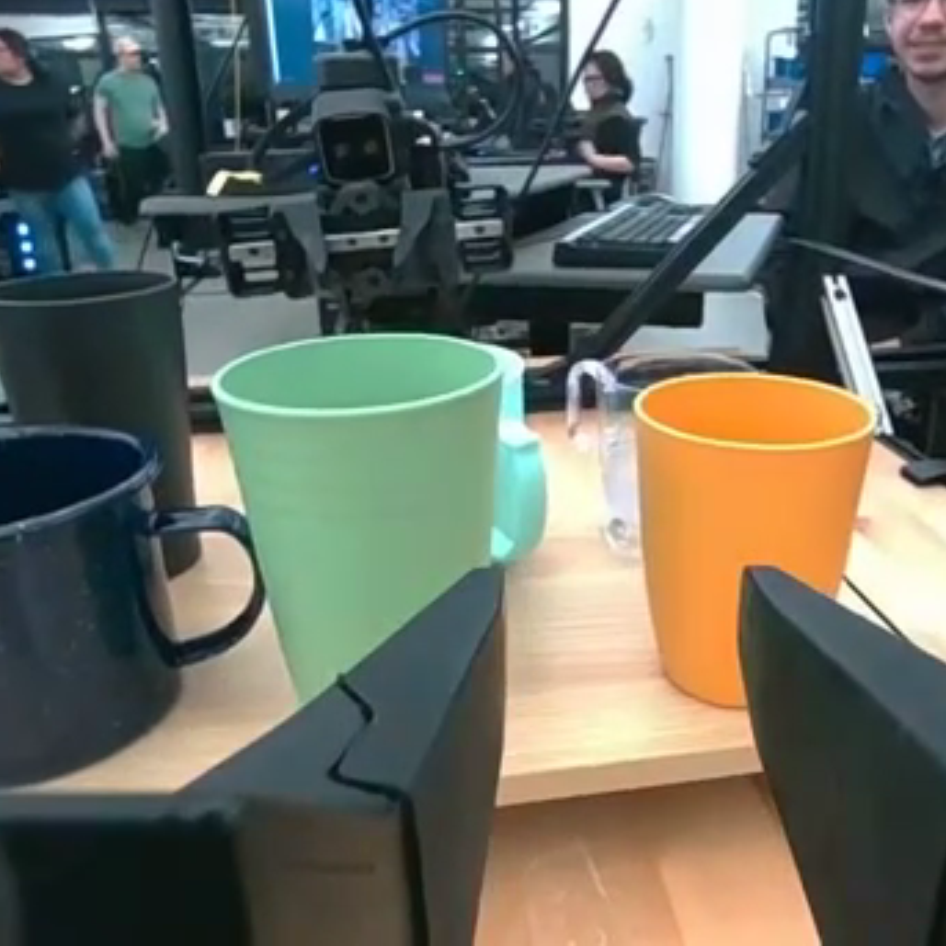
Question: How far ahead, along the approach direction, is the orange cup seen at column 748, row 453 from the gripper fingers?
[A] 14.6 centimeters [B] 22.2 centimeters
Answer: [A]

Question: To center the gripper on the orange cup seen at column 748, row 453, go left or right?
[A] left [B] right
Answer: [B]

Question: How far from the tips of my gripper is the tall black cup seen at column 81, row 326?
[A] 8.6 centimeters [B] 30.3 centimeters [C] 16.1 centimeters [D] 4.6 centimeters
Answer: [B]

